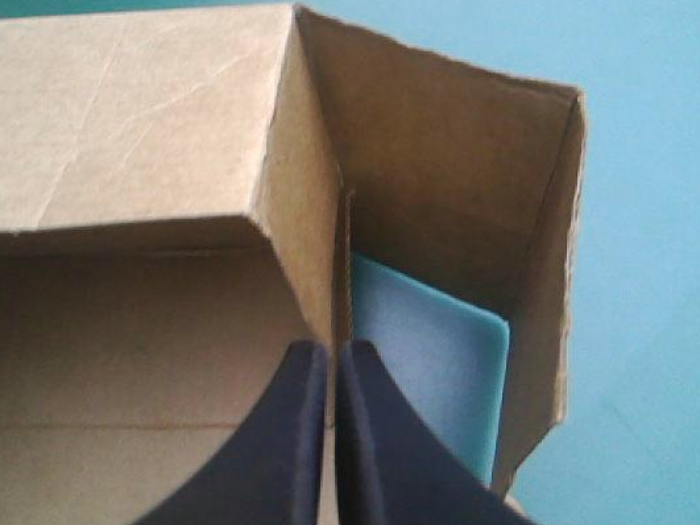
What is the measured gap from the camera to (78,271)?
1.309ft

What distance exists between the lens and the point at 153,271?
1.296 feet

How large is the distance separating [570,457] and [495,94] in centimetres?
20.8

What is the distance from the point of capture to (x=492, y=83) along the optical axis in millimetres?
215

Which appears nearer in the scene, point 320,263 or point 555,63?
point 320,263

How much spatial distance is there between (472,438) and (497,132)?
18.0 cm

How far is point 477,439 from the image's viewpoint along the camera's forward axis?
0.35 metres

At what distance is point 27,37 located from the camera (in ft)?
0.73

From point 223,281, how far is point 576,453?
21.2 centimetres

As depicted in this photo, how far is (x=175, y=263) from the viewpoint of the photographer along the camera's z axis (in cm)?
39.5

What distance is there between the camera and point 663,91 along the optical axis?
15.74 inches

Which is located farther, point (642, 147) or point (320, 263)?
point (642, 147)

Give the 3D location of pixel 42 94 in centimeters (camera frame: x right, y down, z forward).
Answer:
(-9.9, -5.4, 20.5)

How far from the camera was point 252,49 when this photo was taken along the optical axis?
0.21 meters

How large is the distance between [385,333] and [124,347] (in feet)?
0.50

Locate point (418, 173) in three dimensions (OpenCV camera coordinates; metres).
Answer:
(0.030, -0.038, 0.280)

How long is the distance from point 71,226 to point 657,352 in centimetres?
30.4

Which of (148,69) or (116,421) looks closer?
(148,69)

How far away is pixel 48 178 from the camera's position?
18.3 centimetres

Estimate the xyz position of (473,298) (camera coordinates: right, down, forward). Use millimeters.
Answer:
(68, 20, 364)

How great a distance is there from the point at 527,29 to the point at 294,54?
0.822 feet
